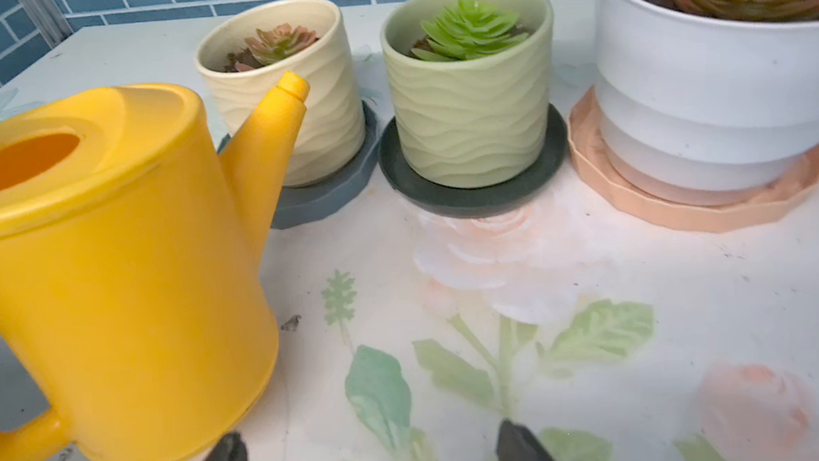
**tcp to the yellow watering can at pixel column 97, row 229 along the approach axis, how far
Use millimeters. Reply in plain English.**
The remaining forward travel before the fingers are even with the yellow watering can at pixel column 97, row 229 is 54 millimeters.

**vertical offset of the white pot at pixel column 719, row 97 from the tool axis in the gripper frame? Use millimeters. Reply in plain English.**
The gripper's vertical error to the white pot at pixel column 719, row 97, expressed in its own frame, is 28 millimeters up.

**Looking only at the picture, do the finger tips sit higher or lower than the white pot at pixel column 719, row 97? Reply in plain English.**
In the picture, the finger tips appear lower than the white pot at pixel column 719, row 97.

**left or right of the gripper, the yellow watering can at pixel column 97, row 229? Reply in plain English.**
To reach the yellow watering can at pixel column 97, row 229, the hand has to go left.

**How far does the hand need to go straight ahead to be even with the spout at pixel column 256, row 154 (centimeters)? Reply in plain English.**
In the gripper's forward direction, the gap from the tips to the spout at pixel column 256, row 154 measures 12.6 centimeters.

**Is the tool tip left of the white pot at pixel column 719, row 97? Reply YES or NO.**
YES.

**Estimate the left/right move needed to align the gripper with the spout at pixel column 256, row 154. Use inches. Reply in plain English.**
I need to move sideways to line up with the spout at pixel column 256, row 154, and the move is 1.9 inches left.

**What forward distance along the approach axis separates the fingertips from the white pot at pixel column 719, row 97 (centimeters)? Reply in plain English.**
Counting only the direction the gripper points, the white pot at pixel column 719, row 97 is ahead of the jaw tips by 13.8 centimeters.

